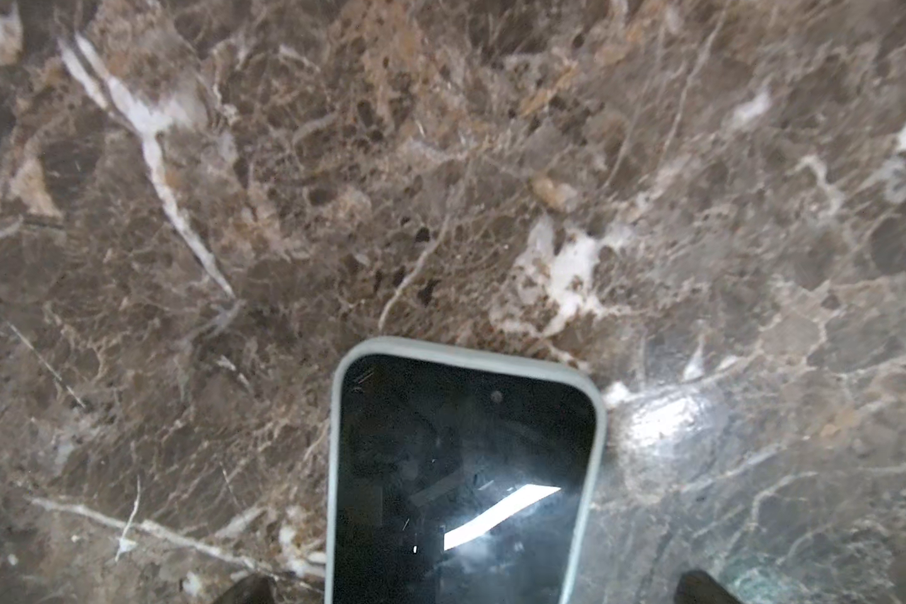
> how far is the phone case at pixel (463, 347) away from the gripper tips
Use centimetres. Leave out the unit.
5.6
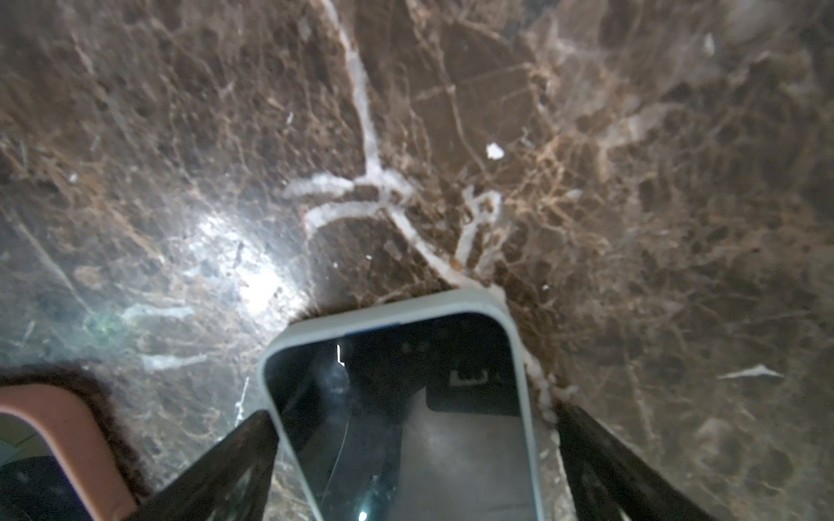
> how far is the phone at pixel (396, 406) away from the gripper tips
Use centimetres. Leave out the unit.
1.1
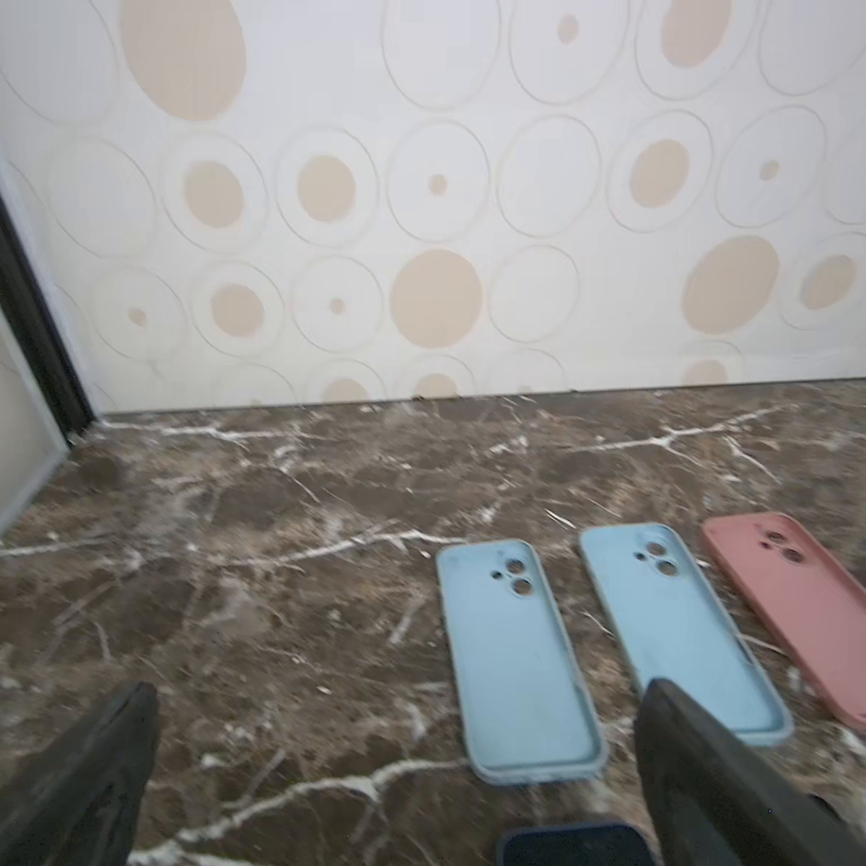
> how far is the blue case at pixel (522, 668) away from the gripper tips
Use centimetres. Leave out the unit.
23.9
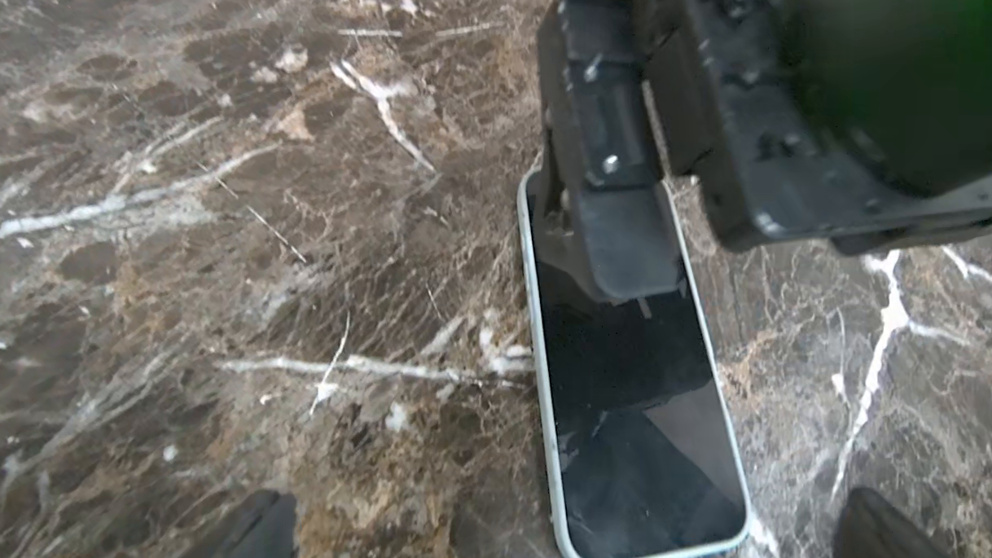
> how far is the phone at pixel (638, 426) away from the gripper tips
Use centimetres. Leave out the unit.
12.1
